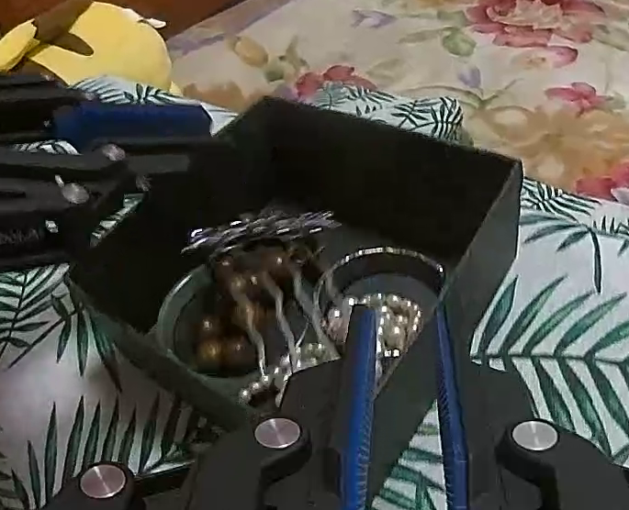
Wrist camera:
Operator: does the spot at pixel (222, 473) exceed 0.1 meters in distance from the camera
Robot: No.
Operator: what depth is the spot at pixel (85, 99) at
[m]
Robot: 0.192
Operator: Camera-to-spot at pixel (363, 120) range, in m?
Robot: 0.229
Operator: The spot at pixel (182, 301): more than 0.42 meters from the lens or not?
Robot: No.
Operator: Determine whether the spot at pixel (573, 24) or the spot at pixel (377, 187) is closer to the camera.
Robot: spot at pixel (377, 187)
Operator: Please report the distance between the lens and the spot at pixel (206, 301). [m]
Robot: 0.251
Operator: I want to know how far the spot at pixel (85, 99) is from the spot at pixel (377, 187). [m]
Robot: 0.127
